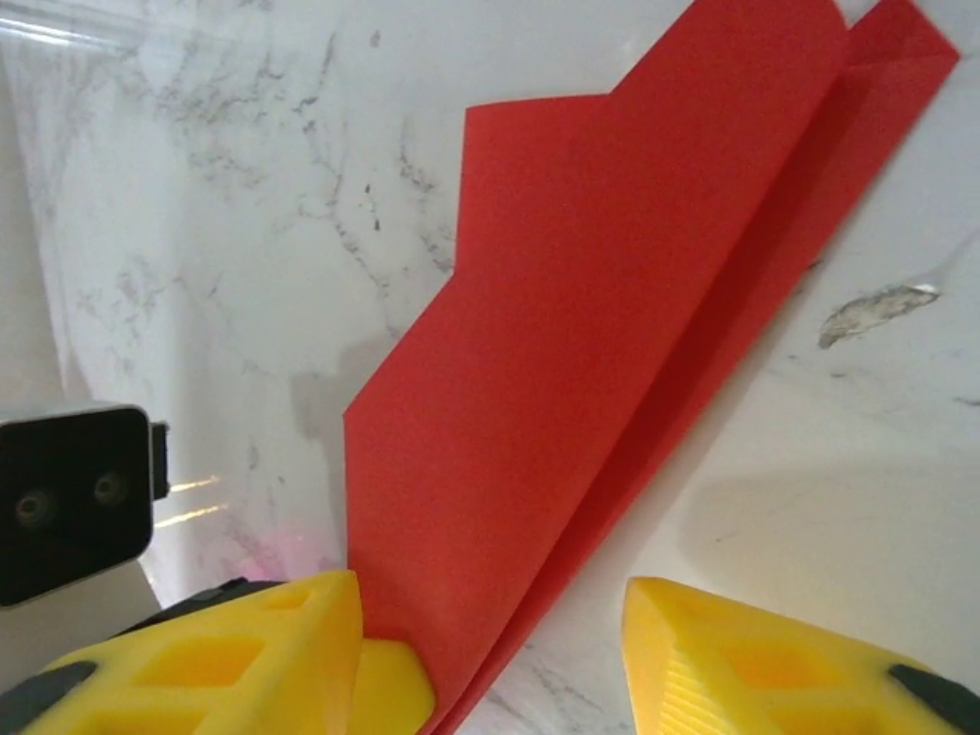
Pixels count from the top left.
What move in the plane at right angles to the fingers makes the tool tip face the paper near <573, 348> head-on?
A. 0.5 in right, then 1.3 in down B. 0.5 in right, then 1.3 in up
B
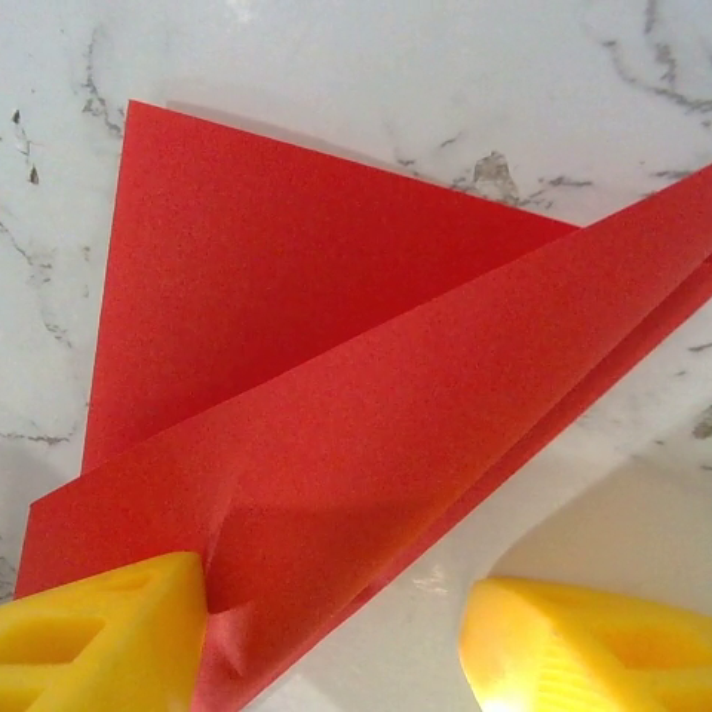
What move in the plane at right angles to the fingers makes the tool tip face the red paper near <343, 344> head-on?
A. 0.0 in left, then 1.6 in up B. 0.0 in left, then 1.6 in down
A
